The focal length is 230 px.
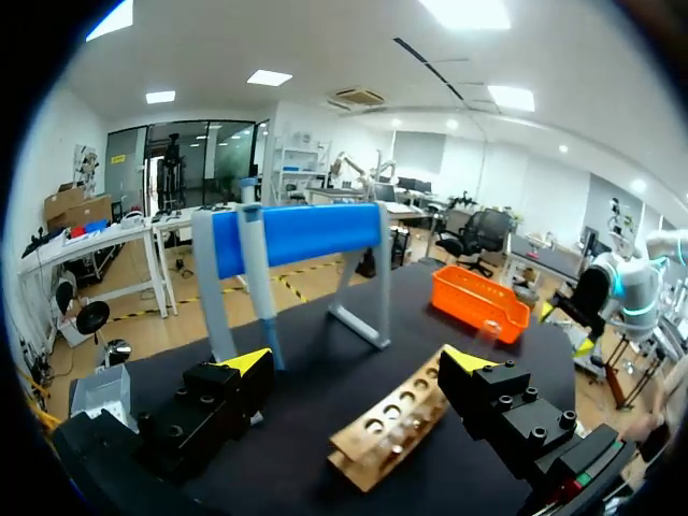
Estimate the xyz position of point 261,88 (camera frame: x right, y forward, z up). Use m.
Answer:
(-1.673, 2.861, 3.228)

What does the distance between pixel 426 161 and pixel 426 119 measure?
1.39 meters

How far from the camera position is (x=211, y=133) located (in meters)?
3.85

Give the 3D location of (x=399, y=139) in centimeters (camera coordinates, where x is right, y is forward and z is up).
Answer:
(120.5, 548.4, 358.6)

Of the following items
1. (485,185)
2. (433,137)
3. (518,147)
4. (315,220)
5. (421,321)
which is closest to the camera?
(315,220)

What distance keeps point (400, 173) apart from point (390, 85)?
3.19 m

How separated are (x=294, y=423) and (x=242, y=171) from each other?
598.1 centimetres

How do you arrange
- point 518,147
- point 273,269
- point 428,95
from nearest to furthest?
point 273,269 < point 428,95 < point 518,147

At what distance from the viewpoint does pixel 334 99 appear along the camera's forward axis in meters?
3.50

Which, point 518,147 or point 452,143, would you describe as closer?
point 518,147

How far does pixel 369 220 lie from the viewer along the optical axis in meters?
0.36

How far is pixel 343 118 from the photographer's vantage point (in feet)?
15.14

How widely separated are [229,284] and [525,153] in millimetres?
5642

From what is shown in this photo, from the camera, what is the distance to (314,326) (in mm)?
475

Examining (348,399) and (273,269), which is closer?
(348,399)

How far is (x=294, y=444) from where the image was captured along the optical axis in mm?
231

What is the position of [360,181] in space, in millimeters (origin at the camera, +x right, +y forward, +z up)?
(66, 2769, 1128)

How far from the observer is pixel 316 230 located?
0.29 m

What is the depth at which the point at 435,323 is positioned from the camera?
53.9 cm

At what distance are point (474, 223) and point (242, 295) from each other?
2623 mm

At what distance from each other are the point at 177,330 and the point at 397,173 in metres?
6.00

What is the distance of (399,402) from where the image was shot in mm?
234
